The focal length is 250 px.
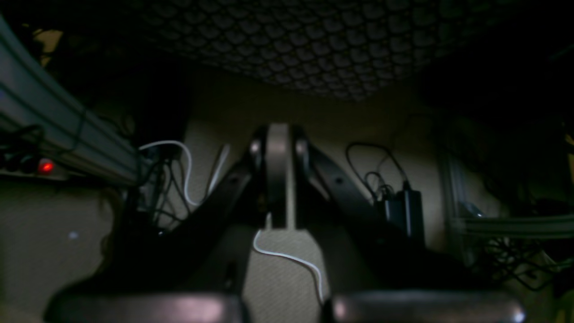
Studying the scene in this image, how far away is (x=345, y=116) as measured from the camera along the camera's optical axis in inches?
36.87

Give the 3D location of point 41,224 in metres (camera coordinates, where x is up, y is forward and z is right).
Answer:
(-0.161, 0.618, -0.630)

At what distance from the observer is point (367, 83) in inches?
16.30

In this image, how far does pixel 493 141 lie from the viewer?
106.3 cm

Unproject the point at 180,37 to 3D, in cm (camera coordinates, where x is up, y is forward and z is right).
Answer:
(18.6, 36.5, -16.1)

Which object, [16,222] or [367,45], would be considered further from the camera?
[16,222]

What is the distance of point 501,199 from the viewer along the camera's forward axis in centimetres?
100.3

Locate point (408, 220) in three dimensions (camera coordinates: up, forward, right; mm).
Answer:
(-199, 833, 409)

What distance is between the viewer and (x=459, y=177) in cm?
93.6

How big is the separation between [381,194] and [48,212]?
0.994 metres

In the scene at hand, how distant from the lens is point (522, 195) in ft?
3.429

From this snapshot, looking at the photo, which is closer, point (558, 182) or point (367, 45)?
point (367, 45)

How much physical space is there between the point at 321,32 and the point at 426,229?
2.748ft

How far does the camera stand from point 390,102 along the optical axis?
3.292ft

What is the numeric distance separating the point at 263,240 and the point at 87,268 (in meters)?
0.456

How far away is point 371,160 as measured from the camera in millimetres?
921

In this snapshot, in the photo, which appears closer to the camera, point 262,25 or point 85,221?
point 262,25

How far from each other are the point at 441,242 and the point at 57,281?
1.174m

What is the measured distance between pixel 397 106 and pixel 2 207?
50.46 inches

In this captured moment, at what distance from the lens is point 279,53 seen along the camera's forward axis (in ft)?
1.305

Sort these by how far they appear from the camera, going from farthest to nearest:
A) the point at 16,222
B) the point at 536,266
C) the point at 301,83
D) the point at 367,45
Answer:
the point at 536,266 → the point at 16,222 → the point at 301,83 → the point at 367,45

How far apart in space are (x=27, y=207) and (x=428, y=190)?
125.4 cm

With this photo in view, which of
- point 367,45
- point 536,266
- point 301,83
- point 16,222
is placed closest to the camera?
point 367,45
